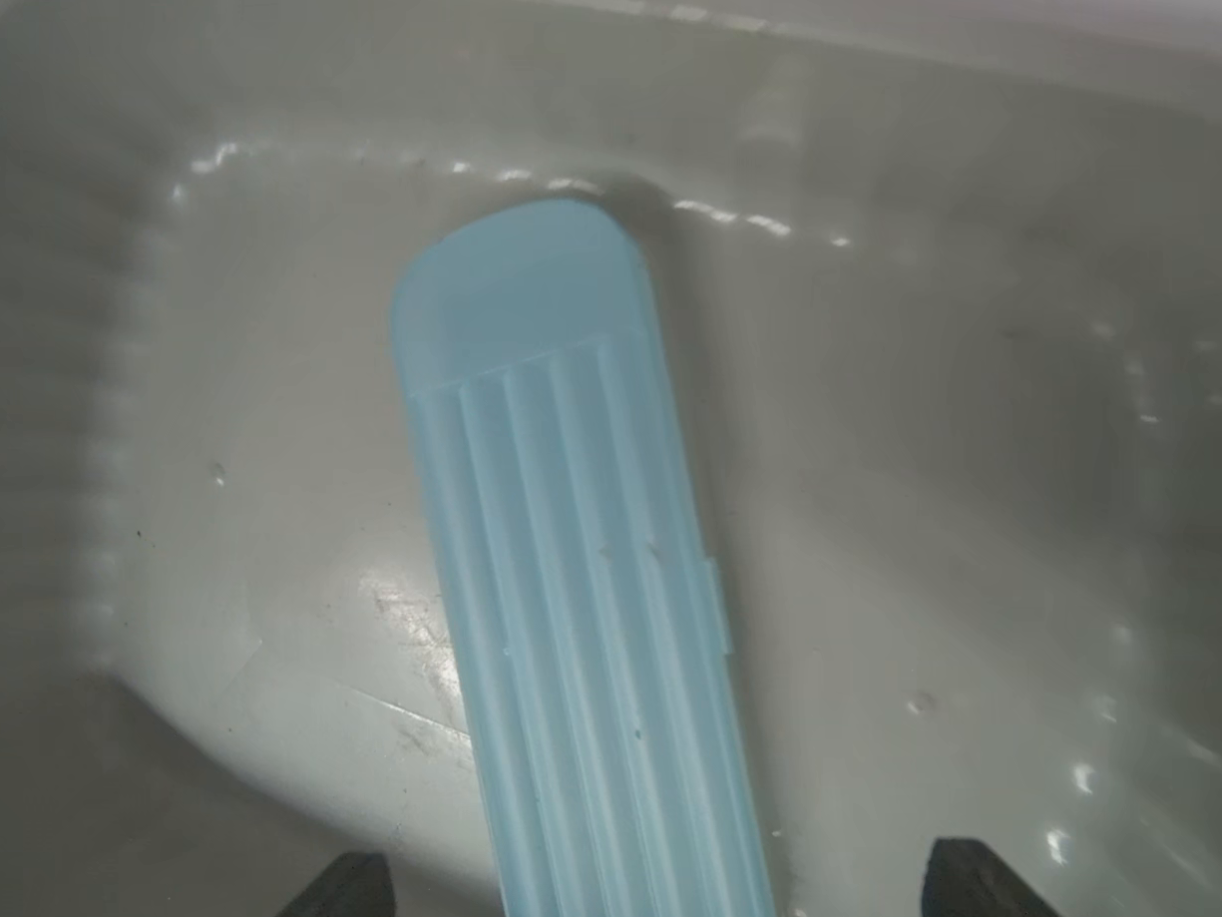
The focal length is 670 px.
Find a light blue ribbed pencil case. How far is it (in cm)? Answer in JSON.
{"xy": [583, 608], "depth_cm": 16.6}
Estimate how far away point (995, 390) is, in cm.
17.1
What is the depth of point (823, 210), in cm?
17.5
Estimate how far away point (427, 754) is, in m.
0.213
